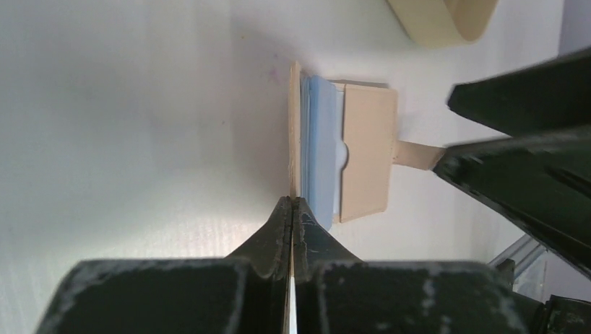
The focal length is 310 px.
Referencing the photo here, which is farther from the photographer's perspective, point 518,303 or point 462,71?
point 518,303

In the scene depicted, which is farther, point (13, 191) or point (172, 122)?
point (172, 122)

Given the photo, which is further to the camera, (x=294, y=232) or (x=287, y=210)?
(x=287, y=210)

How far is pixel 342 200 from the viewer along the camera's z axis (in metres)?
0.237

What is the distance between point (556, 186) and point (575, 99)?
3.21 inches

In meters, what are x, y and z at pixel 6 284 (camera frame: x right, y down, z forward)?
(-0.119, 0.048, 0.127)

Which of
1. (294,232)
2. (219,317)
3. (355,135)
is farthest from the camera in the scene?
(355,135)

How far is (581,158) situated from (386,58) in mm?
177

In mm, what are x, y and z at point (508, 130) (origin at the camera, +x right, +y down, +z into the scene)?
(121, -21, 175)

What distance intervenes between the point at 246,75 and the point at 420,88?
181 millimetres

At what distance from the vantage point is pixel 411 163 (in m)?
0.274

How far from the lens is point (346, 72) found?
0.228m

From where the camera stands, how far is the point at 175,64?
0.156 m

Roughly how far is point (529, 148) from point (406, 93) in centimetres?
18.0

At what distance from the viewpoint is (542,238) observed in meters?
0.111

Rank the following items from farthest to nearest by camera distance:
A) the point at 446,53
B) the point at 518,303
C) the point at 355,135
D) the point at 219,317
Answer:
the point at 518,303 → the point at 446,53 → the point at 355,135 → the point at 219,317

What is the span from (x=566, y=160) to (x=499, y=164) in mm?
19

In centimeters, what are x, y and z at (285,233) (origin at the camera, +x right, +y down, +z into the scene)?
(-0.3, 2.1, 10.0)

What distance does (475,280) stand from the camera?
0.107ft

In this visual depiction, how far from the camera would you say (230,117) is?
0.583 ft

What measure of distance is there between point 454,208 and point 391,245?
0.118 metres

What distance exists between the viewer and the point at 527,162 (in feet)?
0.352

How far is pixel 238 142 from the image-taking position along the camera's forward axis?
182 millimetres
